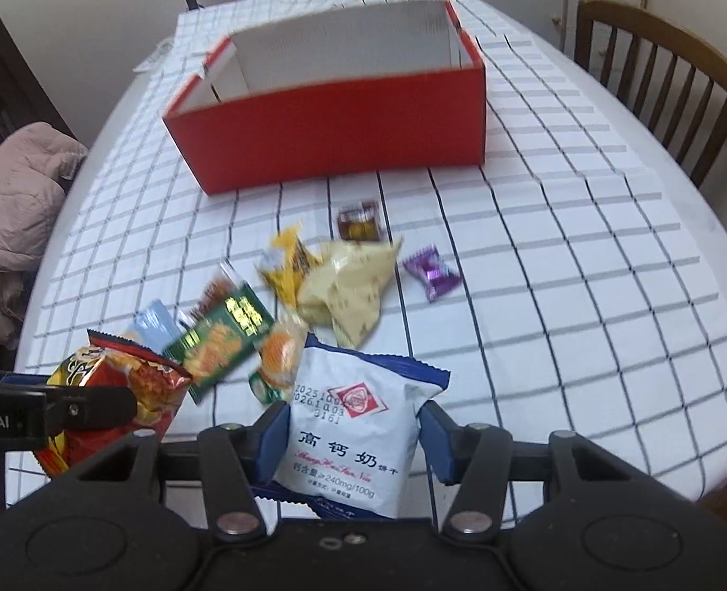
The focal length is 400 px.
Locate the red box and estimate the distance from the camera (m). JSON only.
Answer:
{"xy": [333, 136], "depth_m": 0.328}

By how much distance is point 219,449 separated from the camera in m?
0.081

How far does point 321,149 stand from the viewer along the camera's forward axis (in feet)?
1.123

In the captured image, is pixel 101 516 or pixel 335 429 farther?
pixel 335 429

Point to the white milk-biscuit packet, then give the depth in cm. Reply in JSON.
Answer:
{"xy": [351, 433], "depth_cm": 13.6}

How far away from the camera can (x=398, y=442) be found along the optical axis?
0.439 ft

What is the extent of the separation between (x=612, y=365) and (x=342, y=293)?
19.6 cm

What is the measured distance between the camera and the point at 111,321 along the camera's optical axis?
32.7cm

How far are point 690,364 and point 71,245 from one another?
664 mm

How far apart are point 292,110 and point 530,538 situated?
1.075 feet

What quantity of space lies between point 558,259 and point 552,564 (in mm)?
283

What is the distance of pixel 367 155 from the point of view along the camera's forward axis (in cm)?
34.9

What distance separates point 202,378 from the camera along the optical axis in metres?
0.268

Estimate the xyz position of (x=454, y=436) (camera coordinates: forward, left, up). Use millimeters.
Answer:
(101, -25, -38)

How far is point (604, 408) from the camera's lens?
0.219 meters

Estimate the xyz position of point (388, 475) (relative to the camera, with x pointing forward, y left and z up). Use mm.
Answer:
(130, -9, -64)

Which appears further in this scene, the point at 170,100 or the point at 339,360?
the point at 170,100

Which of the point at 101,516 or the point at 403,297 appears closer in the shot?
the point at 101,516

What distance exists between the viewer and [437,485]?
21.6 cm
